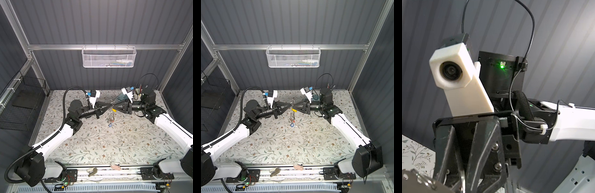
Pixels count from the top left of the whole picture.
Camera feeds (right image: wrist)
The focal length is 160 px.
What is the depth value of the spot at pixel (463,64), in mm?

135 mm

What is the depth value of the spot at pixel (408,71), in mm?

657 mm

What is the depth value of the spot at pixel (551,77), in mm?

685 mm

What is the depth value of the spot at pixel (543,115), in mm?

280 mm

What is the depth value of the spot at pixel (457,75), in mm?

144 mm

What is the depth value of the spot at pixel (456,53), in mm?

128 mm

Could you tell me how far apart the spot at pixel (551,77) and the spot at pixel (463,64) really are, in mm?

597 mm

